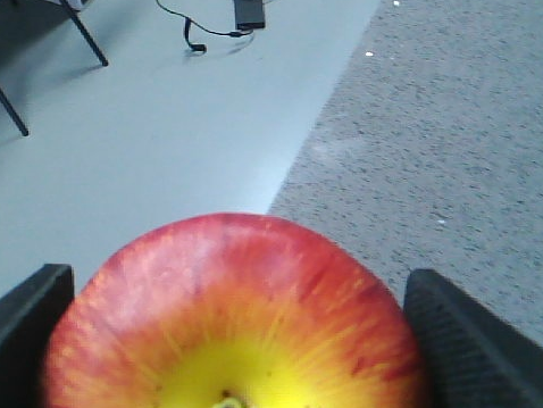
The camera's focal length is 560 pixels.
Query: Next, the distance between the spot at column 169, row 111 and the apple seen at column 234, row 334. In meters, please.
Result: 1.62
Query: distance camera the spot at column 251, row 194
In meters, please.
Result: 1.50
Query: Give me the depth of the apple seen at column 234, row 334. In meters, please.
Result: 0.09
Query: Hey, which is nearer the camera, the spot at column 222, row 314 or the spot at column 185, row 117?
Result: spot at column 222, row 314
Query: does the camera sit more than 0.19m from the spot at column 310, row 356
Result: No
